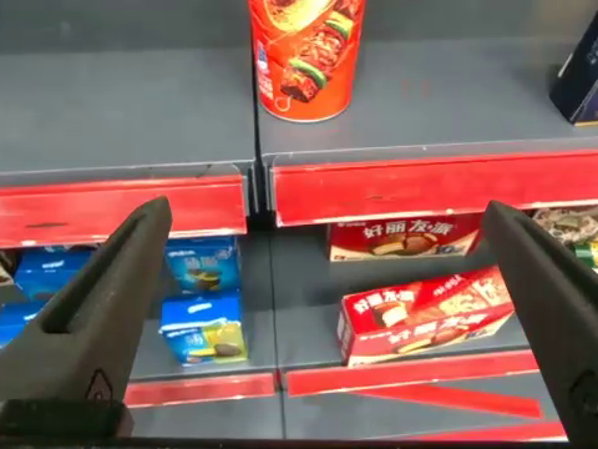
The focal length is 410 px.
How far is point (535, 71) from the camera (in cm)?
34.0
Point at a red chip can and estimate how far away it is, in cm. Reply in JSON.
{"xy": [307, 30], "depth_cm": 24.5}
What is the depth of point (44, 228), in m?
0.267
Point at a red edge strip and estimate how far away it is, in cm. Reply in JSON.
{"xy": [251, 386], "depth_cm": 61.9}
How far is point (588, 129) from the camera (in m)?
0.291
